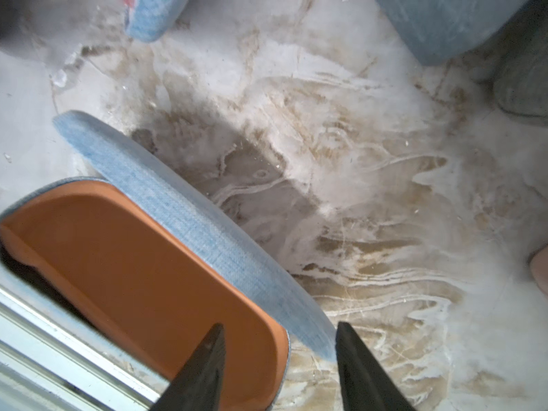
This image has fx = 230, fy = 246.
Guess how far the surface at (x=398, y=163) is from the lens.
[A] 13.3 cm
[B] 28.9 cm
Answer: [A] 13.3 cm
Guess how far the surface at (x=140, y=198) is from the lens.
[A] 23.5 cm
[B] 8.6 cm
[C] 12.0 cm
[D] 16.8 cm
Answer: [B] 8.6 cm
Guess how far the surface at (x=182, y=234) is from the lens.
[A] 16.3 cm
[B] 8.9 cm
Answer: [B] 8.9 cm
